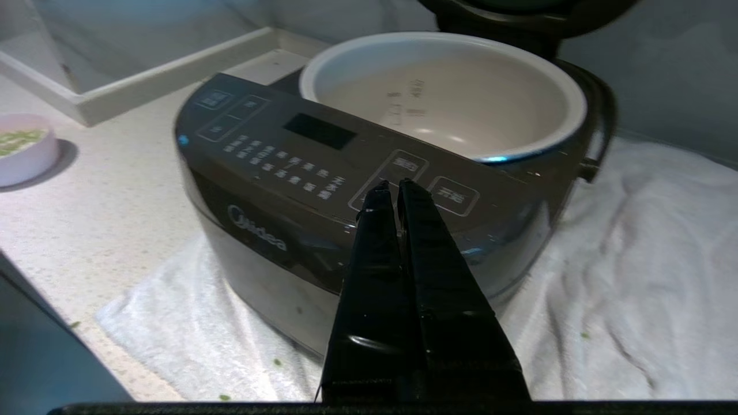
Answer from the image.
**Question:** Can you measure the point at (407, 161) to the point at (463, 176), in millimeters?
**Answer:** 27

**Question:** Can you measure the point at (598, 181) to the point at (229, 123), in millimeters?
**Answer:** 421

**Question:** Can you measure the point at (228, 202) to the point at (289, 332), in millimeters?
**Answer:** 116

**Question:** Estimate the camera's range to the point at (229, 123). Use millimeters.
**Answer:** 209

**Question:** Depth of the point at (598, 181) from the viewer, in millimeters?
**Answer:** 438

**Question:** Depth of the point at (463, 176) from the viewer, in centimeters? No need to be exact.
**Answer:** 17

